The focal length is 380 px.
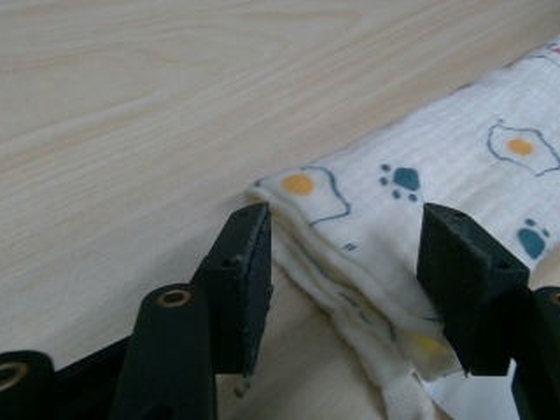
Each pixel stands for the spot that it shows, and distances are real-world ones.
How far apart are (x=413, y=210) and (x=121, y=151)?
101 mm

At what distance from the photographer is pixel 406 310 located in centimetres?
9.2

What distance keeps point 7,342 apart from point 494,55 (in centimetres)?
26.5

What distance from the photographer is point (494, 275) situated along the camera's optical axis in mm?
68

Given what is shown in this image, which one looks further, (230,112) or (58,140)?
(230,112)

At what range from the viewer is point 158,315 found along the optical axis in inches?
2.45

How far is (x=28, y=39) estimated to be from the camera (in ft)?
0.507

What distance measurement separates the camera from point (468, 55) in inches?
8.44

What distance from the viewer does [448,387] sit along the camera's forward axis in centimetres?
11.3

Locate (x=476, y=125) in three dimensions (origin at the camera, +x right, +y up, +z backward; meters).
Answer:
(0.087, 0.038, -0.161)

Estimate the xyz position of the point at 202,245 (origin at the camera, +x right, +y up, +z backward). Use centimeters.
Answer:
(-2.5, -1.1, -12.5)

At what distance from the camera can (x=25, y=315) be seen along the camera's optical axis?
0.348ft

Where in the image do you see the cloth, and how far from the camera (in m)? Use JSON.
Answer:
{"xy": [433, 175], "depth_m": 0.133}

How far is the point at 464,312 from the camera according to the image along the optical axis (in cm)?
7.6

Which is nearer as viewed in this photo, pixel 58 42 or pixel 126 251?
pixel 126 251

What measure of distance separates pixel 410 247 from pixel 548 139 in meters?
0.112

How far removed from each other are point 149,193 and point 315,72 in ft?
0.318

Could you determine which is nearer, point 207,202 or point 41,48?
point 207,202
